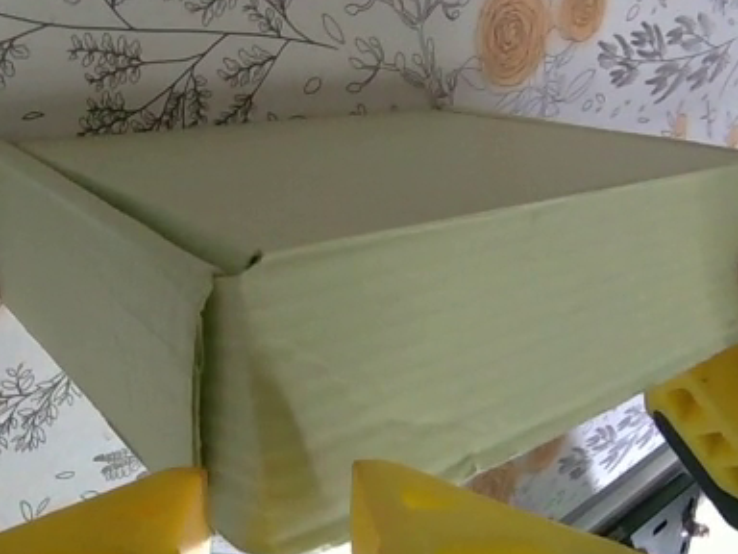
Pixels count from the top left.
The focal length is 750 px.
* **the paper box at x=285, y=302 offset from fingertips (cm; count right and up and forward as positive):** +0, +2, +1
